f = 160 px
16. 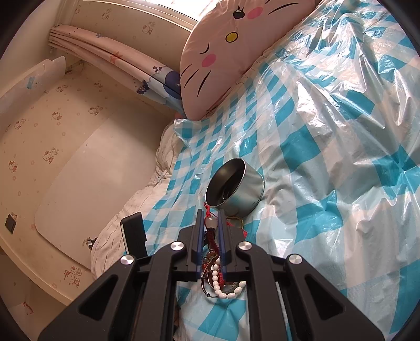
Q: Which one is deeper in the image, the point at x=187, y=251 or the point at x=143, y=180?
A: point at x=143, y=180
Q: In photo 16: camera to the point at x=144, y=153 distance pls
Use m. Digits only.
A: 1.077
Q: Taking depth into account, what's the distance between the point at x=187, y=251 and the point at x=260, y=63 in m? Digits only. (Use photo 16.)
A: 0.809
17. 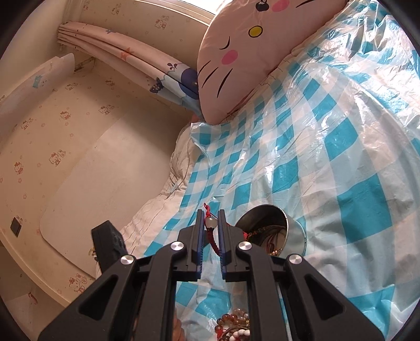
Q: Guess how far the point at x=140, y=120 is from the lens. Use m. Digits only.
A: 1.083
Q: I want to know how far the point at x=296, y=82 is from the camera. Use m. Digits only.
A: 0.394
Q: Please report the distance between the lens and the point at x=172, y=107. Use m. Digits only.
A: 1.261
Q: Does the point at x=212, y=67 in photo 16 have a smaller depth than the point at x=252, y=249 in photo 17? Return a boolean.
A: false
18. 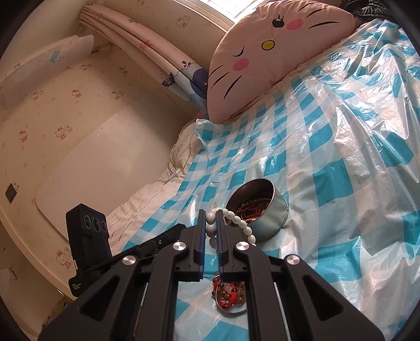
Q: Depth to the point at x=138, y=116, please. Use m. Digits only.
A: 1.056
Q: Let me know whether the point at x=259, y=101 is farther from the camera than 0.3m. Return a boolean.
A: true
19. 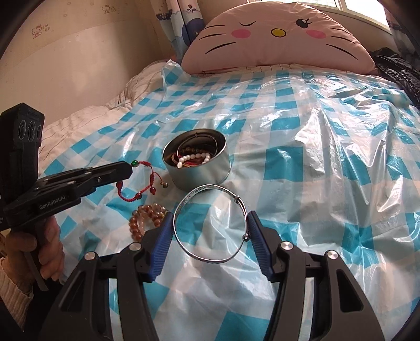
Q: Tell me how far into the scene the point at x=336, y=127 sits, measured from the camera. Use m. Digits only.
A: 0.220
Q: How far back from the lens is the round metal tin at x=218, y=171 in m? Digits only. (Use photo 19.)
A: 0.221
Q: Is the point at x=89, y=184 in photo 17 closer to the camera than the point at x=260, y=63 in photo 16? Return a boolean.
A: false
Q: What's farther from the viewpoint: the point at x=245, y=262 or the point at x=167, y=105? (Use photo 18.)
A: point at x=167, y=105
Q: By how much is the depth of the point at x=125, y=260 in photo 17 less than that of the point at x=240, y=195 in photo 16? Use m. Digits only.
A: 0.172
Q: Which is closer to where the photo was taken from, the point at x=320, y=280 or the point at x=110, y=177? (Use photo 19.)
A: point at x=320, y=280
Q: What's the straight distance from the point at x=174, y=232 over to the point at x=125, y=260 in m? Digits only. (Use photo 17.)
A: 0.435
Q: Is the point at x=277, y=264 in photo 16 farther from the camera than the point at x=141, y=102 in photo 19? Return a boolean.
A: false
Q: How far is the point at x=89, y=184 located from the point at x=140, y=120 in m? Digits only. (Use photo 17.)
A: 0.607
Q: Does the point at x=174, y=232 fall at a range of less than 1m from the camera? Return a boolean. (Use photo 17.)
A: true
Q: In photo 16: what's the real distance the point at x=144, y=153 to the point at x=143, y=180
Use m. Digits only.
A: 0.215
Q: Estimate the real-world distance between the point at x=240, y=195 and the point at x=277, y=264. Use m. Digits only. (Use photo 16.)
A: 0.169
